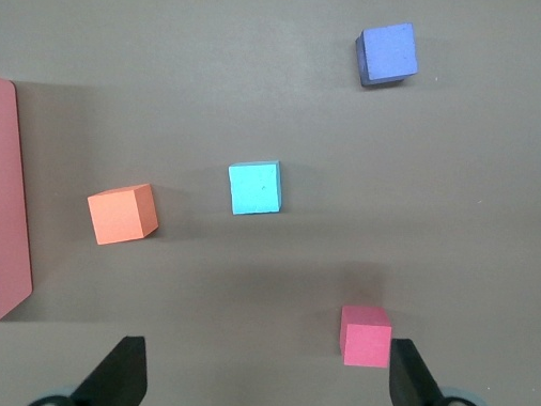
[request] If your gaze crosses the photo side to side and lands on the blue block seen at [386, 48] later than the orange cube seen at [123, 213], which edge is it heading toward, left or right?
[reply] right
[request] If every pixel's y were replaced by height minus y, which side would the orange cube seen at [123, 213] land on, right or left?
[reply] left
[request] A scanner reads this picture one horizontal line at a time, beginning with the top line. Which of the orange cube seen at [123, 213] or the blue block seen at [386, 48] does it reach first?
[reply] the blue block
